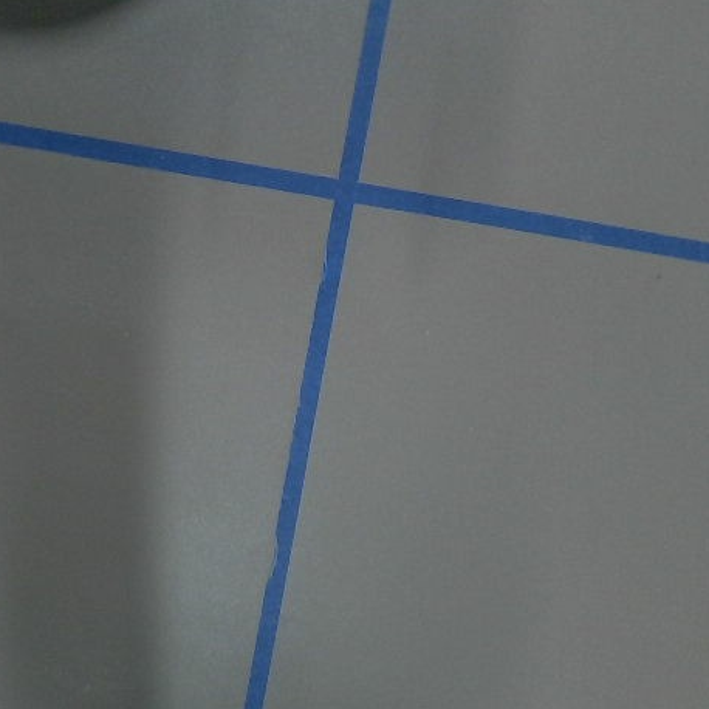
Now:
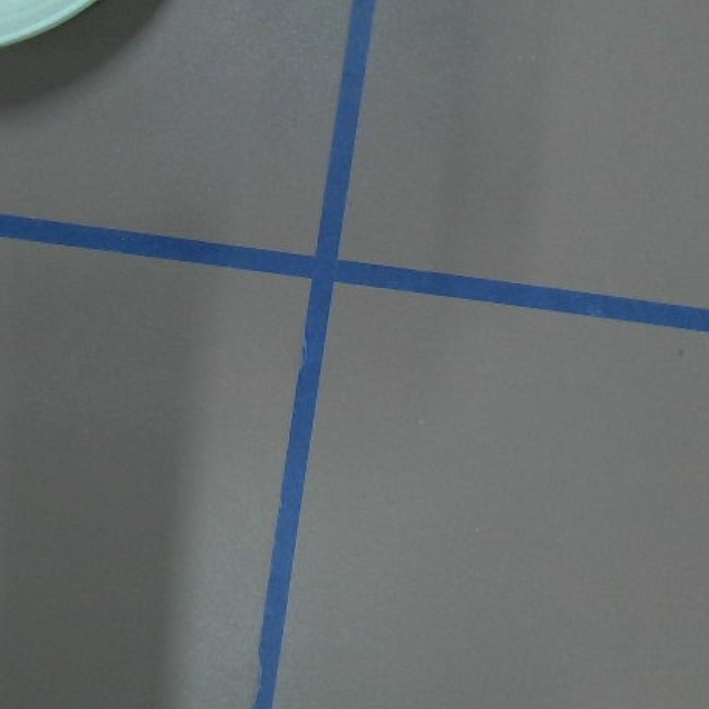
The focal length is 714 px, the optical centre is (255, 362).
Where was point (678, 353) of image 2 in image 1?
[656, 277]
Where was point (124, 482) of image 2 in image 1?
[159, 381]
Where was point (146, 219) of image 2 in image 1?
[183, 139]
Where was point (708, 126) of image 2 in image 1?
[698, 69]
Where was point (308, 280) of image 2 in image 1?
[331, 201]
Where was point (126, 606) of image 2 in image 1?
[159, 491]
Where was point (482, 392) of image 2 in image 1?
[482, 307]
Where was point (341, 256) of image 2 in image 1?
[362, 179]
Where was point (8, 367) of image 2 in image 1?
[54, 275]
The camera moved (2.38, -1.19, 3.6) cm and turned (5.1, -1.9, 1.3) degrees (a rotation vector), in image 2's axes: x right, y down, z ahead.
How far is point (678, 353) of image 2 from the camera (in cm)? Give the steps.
Match in image 1: (656, 277)
Lens distortion: small
With the camera's turn undone = (656, 277) rotated by (-5.1, 1.9, -1.3) degrees = (683, 330)
Disparity in y = 330 − 353 = -23 px
Pixels from centre = 330 − 362 = -32 px
Depth = (focal length × move down − pixels from centre × move ahead) ÷ disparity = (714 × (-1.19) − (-32) × 3.6) ÷ (-23) = (-849.66 − (-115.2)) ÷ (-23) = -734.46 ÷ (-23) = 31.9 cm
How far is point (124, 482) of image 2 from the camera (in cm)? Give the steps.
Match in image 1: (159, 381)
Lens distortion: small
With the camera's turn undone = (159, 381) rotated by (-5.1, 1.9, -1.3) degrees = (184, 447)
Disparity in x = 184 − 124 = 60 px
Pixels from centre = 184 − 255 = -71 px
Depth = (focal length × move right − pixels from centre × move ahead) ÷ disparity = (714 × 2.38 − (-71) × 3.6) ÷ 60 = (1699.32 − (-255.6)) ÷ 60 = 1954.92 ÷ 60 = 32.6 cm
